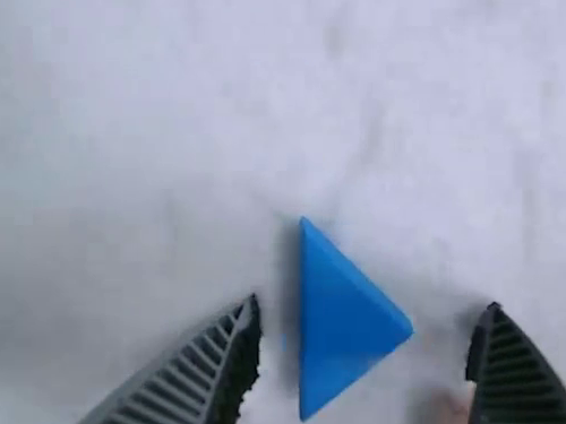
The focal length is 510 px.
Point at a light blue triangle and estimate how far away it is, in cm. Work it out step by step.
Pixel: (343, 320)
Edges: (299, 319), (409, 319)
Span in the image = 409 - 299 = 110 px
Physical span: about 2.4 cm
Distance from the camera = focal length * physical span / span in the image = 510 * 2.4 / 110 = 11.1 cm
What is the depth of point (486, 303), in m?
0.120
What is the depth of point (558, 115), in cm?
10.8
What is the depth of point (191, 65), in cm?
10.5
